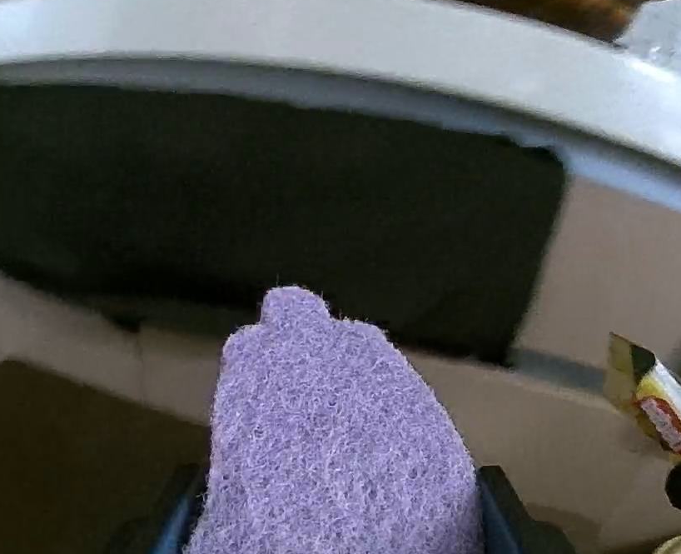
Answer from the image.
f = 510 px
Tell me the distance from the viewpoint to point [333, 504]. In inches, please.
Relative to the camera, point [333, 504] sits at a depth of 3.5 inches.

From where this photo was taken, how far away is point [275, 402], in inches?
Point [275, 402] appears at a camera distance of 4.0 inches.

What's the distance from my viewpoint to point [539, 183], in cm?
The depth of point [539, 183] is 30.0 centimetres.

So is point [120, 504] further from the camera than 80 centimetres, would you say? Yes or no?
No

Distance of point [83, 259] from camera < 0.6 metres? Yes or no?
Yes

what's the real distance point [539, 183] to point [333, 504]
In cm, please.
The Euclidean distance from point [539, 183] to point [333, 504] measures 26.6 centimetres.

